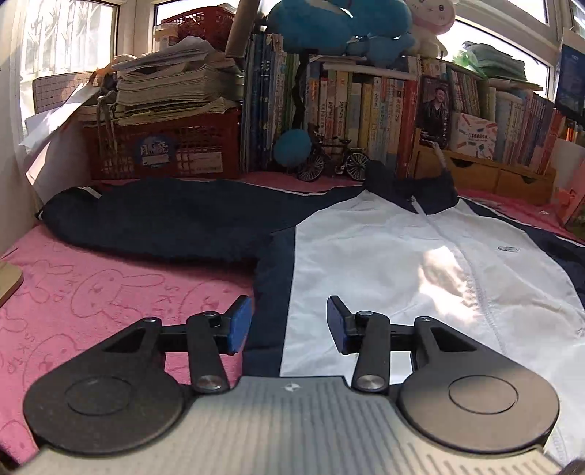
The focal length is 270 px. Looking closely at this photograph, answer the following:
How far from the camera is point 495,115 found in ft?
1.586

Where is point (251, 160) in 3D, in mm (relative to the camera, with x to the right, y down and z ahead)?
(-79, -149, 516)

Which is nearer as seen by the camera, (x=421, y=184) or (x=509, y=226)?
(x=509, y=226)

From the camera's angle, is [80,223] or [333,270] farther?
[80,223]

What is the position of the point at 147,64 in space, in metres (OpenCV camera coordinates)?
(-0.268, -0.319, 0.382)

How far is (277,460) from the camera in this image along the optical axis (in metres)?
0.036

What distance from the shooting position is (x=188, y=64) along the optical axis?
1.259 feet

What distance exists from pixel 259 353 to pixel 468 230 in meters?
0.347

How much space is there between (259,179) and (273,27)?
31.1 cm

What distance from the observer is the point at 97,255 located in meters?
0.275

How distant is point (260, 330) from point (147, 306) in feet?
0.379

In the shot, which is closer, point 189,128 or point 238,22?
point 238,22

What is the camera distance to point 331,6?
396 millimetres

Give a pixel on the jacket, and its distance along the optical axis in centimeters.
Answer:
(384, 263), 25.4 centimeters

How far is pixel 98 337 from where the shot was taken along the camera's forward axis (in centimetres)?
17.7

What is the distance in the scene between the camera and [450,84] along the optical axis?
482mm

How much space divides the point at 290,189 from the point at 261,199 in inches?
4.87

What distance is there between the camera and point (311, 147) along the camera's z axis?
512 millimetres
